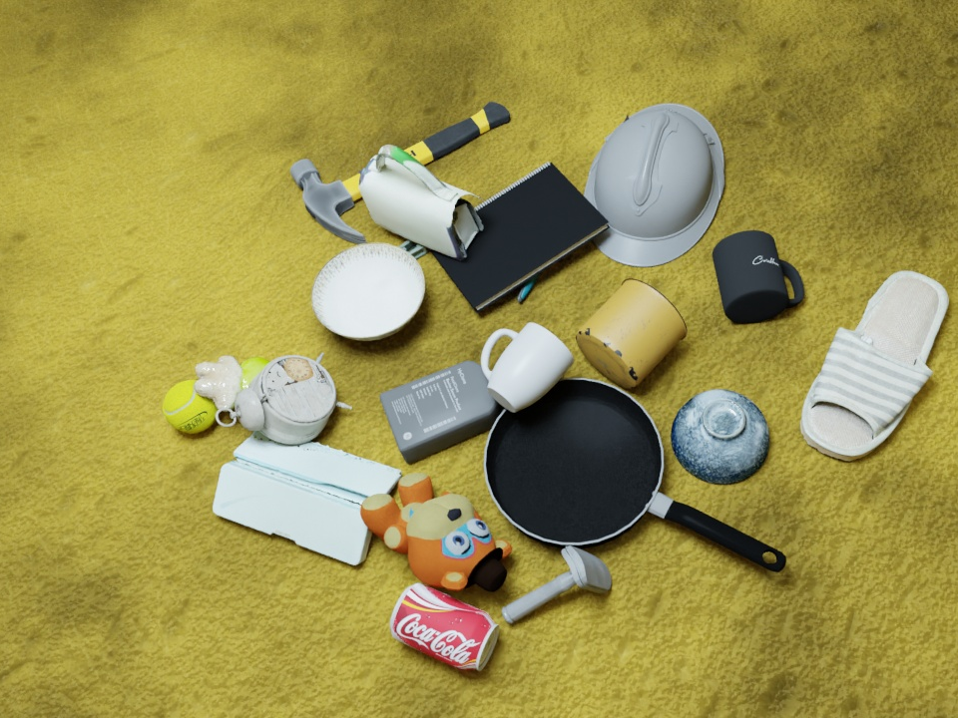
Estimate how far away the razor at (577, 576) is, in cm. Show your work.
Edges: (501, 611), (611, 575)
True size across the line of sight ≈ 12.4 cm
Size in the image = √((611 − 501)² + (611 − 575)²) = 116 px
Focal length ≈ 920 px
Depth = focal length × true size ÷ size in the image = 920 × 12.4 ÷ 116 = 98.3 cm
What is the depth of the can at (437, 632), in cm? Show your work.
Edges: (395, 605), (493, 650)
True size across the line of sight ≈ 11.5 cm
Size in the image = √((493 − 395)² + (650 − 605)²) = 108 px
Depth = focal length × true size ÷ size in the image = 920 × 11.5 ÷ 108 = 98.0 cm
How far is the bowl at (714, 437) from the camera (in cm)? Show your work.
Edges: (671, 437), (769, 437)
True size across the line of sight ≈ 11.3 cm
Size in the image = 769 − 671 = 98 px
Depth = focal length × true size ÷ size in the image = 920 × 11.3 ÷ 98 = 106.1 cm
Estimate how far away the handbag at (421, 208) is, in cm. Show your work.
Edges: (362, 169), (472, 240)
True size across the line of sight ≈ 16.5 cm
Size in the image = √((472 − 362)² + (240 − 169)²) = 131 px
Depth = focal length × true size ÷ size in the image = 920 × 16.5 ÷ 131 = 115.9 cm
